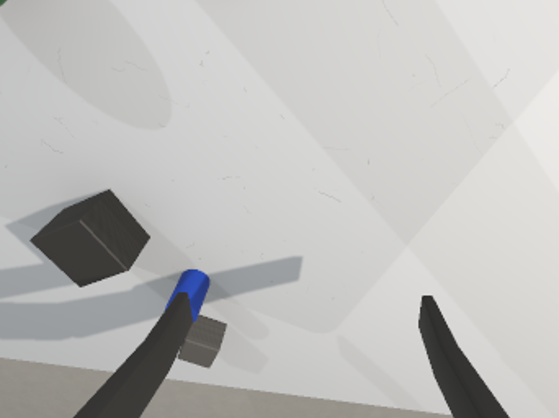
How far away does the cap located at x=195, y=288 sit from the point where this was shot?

Somewhere near 22.1 cm.

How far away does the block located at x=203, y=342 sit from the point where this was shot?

Somewhere near 24.0 cm.

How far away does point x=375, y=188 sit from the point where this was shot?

Somewhere near 18.7 cm.

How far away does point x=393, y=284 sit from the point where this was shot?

Somewhere near 22.1 cm.

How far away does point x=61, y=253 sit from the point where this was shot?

Somewhere near 19.7 cm.

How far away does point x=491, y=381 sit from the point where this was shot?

Somewhere near 26.1 cm.

